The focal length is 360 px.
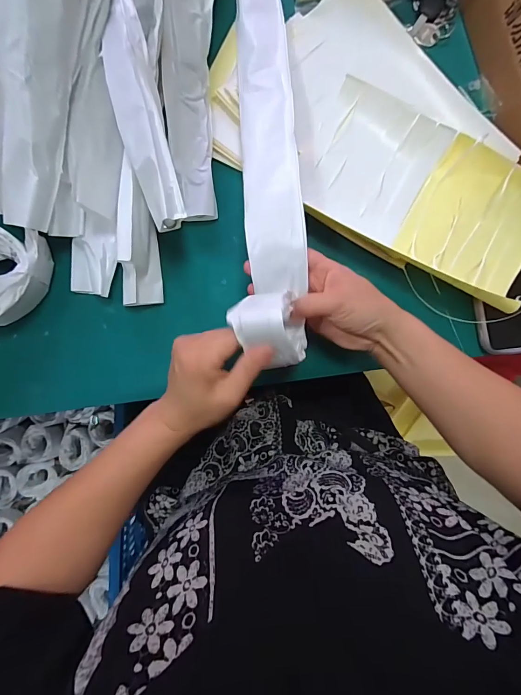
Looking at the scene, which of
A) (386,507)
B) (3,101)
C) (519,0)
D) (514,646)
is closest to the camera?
(514,646)

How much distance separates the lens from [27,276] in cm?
34.1

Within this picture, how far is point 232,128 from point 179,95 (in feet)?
0.209

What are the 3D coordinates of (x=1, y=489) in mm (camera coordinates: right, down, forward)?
(-700, 383, 983)

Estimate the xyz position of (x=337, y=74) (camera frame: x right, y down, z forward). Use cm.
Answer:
(8.8, -31.3, 39.9)

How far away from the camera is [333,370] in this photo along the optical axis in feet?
1.277

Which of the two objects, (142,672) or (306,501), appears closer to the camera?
(142,672)

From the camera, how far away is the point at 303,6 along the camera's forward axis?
415mm

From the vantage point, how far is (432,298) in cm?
40.8

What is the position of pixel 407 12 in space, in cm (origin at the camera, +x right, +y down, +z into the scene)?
(18.0, -40.8, 42.0)

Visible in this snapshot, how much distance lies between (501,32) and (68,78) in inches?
18.40

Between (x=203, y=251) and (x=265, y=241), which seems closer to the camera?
(x=265, y=241)

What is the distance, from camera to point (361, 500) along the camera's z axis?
0.252 metres

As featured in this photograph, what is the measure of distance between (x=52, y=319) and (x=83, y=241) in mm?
91

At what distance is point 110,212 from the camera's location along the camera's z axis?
0.349m

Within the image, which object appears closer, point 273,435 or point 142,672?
point 142,672

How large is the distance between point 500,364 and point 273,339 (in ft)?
2.966

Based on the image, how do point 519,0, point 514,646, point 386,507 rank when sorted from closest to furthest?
point 514,646 < point 386,507 < point 519,0

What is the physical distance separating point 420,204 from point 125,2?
0.348 m

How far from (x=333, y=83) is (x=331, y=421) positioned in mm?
470

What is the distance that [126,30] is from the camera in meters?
0.313

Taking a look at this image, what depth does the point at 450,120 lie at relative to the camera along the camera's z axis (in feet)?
1.241

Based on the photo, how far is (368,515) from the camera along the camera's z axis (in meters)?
0.242
